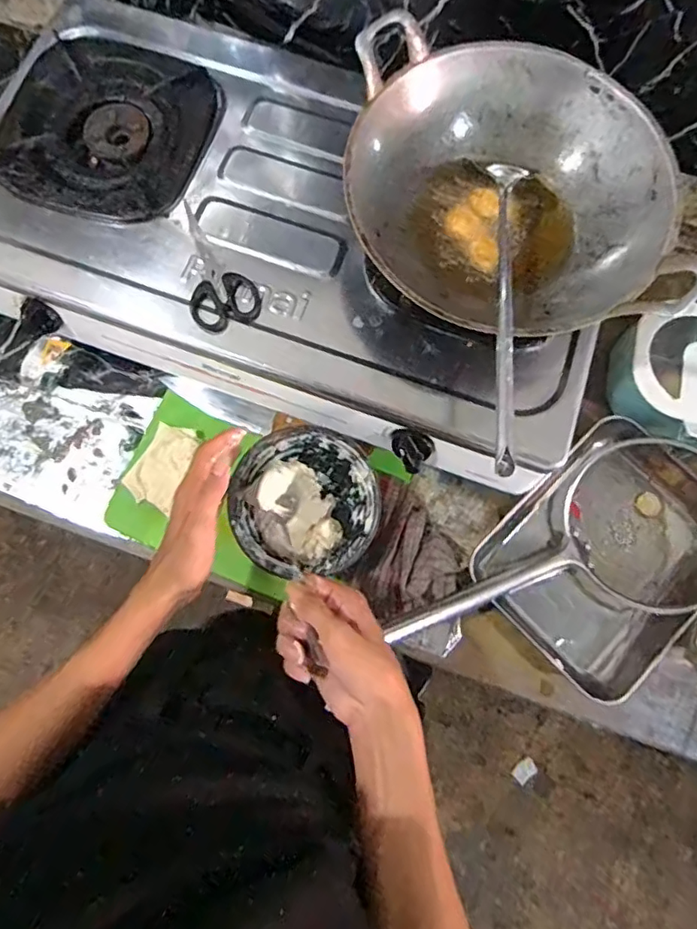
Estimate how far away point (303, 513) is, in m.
0.556
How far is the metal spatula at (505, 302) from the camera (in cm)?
47.1
